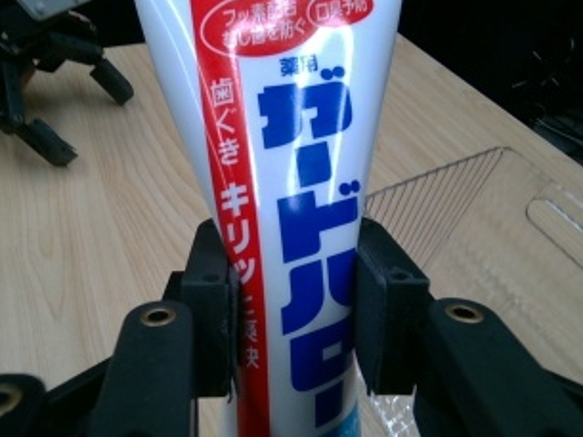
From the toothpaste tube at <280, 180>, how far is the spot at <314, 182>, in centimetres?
Around 0.6 centimetres.
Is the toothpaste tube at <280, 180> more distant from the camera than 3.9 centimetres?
Yes.
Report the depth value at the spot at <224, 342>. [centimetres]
Around 7.3 centimetres.
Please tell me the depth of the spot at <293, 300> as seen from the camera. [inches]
Around 3.2 inches.
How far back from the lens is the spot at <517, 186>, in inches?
Around 8.7 inches.
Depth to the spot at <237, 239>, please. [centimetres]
Around 7.8 centimetres.
